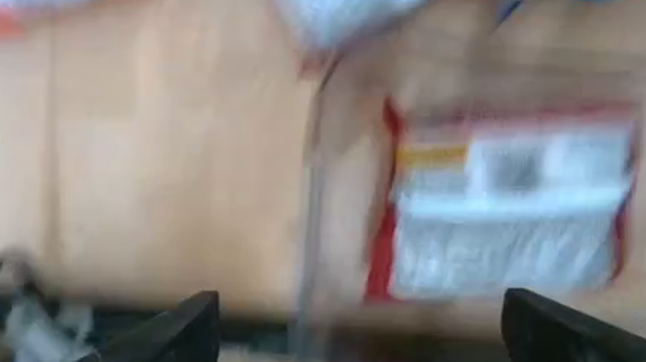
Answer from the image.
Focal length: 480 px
With the gripper as reference, the white-and-red packet seen at [507, 206] sits to the right.
From where the picture was taken, the white-and-red packet seen at [507, 206] is about 24.8 cm away.
